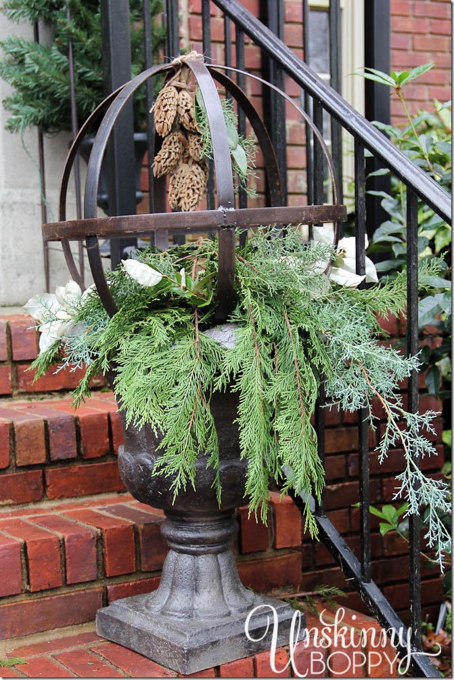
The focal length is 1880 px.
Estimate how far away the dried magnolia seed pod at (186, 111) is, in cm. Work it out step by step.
Edges: (183, 89), (188, 131)
Actual size ~ 6.8 cm
Size in pixels = sqrt((188 - 183)**2 + (131 - 89)**2) = 42 px
Distance from the camera = focal length * actual size / size in pixels = 1880 * 6.8 / 42 = 304.4 cm
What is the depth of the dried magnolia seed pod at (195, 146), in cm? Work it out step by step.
Edges: (194, 133), (194, 161)
Actual size ~ 4.6 cm
Size in pixels = 161 - 133 = 28 px
Distance from the camera = focal length * actual size / size in pixels = 1880 * 4.6 / 28 = 308.9 cm
